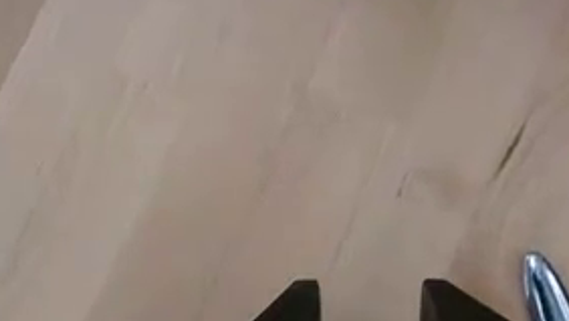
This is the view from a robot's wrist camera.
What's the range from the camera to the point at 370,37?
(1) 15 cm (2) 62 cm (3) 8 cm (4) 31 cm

(4)

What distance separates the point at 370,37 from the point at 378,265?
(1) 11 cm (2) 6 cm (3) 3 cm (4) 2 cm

(1)

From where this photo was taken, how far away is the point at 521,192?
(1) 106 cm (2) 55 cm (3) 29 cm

(3)

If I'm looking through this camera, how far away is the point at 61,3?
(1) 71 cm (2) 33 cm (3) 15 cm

(2)

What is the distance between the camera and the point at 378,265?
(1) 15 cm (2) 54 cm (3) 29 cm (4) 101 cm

(3)

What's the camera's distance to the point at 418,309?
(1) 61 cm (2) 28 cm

(2)

